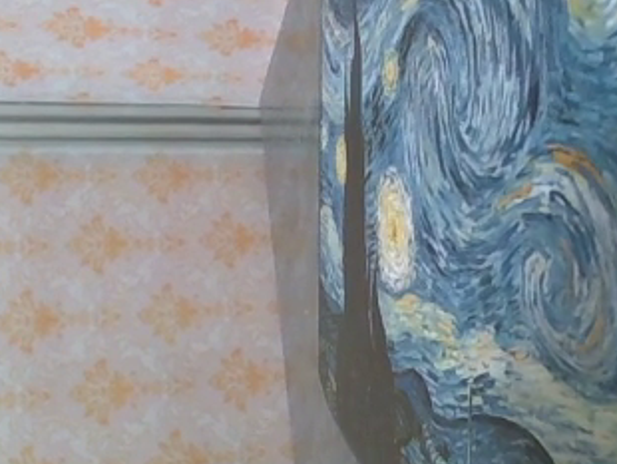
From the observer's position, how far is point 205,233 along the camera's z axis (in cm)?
80.9

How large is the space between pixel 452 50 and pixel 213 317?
2.256 feet

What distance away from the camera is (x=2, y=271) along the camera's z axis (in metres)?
0.762

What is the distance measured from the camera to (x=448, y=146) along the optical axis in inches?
4.62

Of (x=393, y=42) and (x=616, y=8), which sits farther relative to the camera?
(x=393, y=42)

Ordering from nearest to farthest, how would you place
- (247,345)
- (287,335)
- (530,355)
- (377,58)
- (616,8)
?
(616,8) < (530,355) < (377,58) < (287,335) < (247,345)

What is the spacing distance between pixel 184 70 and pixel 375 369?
63.3 centimetres

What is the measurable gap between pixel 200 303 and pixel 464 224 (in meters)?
0.688

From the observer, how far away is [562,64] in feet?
0.282

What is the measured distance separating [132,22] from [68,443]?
14.57 inches

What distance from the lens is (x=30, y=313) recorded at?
755 mm

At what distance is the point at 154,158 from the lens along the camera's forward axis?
2.699 feet

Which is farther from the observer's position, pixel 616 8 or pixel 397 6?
pixel 397 6

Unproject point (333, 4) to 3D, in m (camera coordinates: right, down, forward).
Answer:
(0.006, -0.049, 0.169)

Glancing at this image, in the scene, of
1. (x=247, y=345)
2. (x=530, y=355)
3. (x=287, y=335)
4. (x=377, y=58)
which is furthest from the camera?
(x=247, y=345)

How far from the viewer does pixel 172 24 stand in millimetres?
681

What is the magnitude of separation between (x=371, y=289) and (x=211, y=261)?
2.142 feet

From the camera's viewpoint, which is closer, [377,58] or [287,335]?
[377,58]

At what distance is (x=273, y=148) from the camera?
0.719m

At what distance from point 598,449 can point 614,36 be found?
0.045m

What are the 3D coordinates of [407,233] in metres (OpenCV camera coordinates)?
(0.018, 0.000, 0.137)

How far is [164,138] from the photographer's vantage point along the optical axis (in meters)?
0.811

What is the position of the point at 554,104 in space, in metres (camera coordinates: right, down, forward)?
(0.029, -0.015, 0.088)
